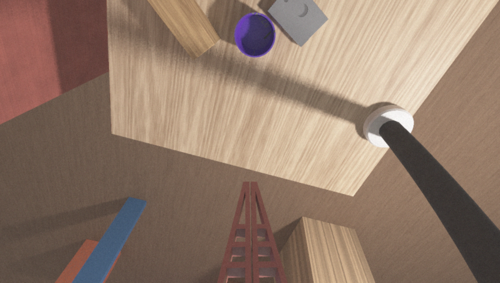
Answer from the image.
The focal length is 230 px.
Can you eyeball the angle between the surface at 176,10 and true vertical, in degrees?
90 degrees
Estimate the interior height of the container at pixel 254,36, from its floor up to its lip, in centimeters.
3 cm
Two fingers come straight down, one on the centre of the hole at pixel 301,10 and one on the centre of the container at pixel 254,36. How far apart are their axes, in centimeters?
8 cm
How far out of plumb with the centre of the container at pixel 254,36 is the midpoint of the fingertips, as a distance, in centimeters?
3 cm
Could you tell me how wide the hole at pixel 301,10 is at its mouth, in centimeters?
2 cm
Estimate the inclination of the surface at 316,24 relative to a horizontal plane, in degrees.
0 degrees
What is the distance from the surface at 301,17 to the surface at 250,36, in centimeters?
9 cm
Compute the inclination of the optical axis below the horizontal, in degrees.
58 degrees
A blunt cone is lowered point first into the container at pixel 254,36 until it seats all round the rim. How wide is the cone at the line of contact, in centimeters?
6 cm
